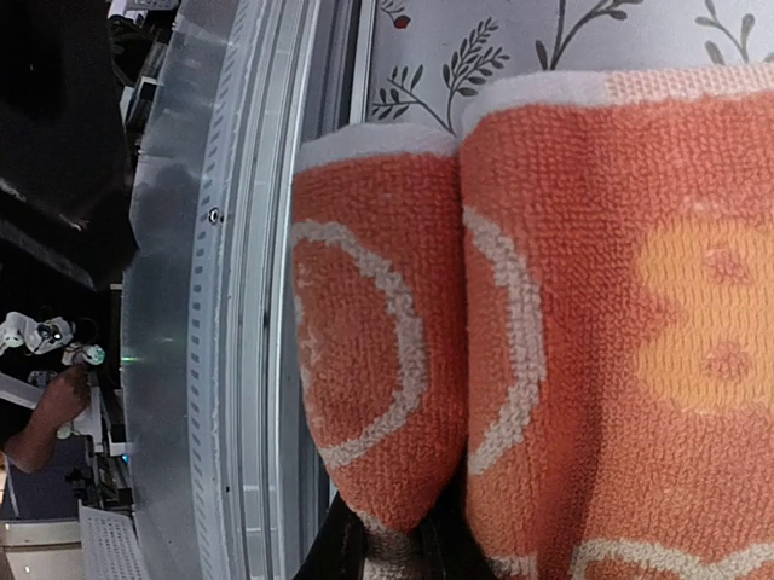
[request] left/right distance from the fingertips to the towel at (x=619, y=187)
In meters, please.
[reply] right 0.035
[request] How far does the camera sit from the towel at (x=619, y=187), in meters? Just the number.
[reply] 0.057
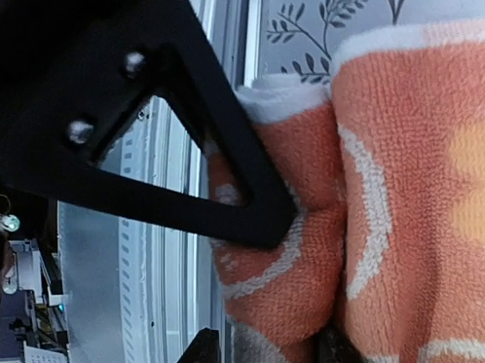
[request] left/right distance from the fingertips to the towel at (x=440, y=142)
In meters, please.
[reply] right 0.040
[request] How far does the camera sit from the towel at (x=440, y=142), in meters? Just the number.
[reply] 0.070
